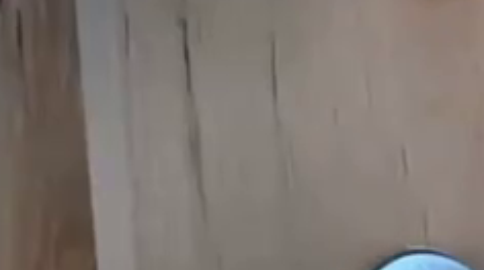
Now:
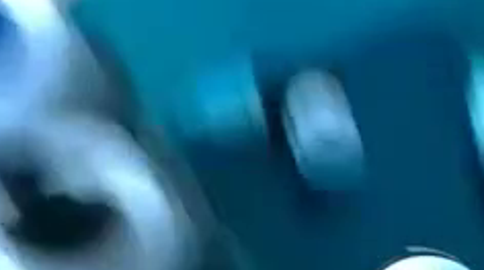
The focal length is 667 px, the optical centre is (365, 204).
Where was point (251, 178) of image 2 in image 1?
out of view
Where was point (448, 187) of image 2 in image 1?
out of view
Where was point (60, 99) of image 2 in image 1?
out of view
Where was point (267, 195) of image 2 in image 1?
out of view
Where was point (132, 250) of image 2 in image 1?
out of view
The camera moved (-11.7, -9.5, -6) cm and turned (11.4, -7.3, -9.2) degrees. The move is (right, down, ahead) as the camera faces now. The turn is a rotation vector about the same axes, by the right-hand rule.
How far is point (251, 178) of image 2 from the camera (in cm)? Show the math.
Match in image 1: out of view, so can't triangulate
Depth ~ 19.3 cm
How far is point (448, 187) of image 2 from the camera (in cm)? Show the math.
Match in image 1: out of view, so can't triangulate
Depth ~ 19.5 cm
